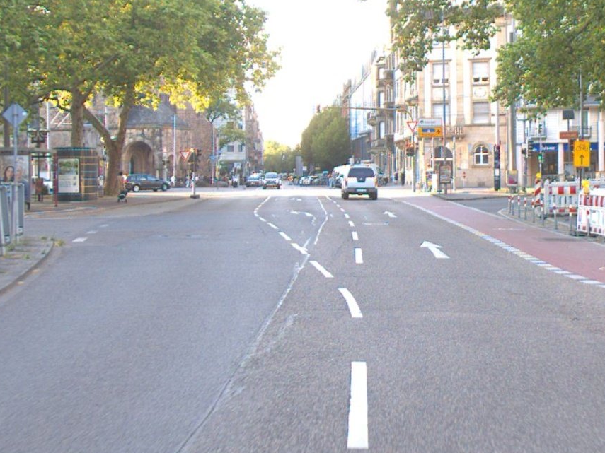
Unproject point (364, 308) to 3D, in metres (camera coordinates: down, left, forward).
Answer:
(0.91, -0.73, 13.30)

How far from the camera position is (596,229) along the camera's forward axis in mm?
27205

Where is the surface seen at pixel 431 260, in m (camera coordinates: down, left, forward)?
(0.58, -2.26, 20.05)

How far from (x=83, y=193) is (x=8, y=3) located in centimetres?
1960

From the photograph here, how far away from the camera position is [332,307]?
13.4m

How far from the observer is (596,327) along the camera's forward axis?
38.7 ft

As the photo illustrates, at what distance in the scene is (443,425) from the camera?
7.04 meters

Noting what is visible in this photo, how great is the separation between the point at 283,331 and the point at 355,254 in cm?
1007

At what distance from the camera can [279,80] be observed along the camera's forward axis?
78128 millimetres

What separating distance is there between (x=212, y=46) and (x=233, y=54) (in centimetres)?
122

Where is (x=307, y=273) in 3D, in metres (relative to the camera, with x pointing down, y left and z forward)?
(0.68, -0.08, 17.47)

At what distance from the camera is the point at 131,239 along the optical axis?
26755mm

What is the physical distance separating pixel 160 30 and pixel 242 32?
457 centimetres

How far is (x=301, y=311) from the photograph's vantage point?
13.0 m

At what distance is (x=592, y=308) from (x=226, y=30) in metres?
51.7

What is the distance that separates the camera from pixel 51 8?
5073 centimetres

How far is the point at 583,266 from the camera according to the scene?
19.2 meters
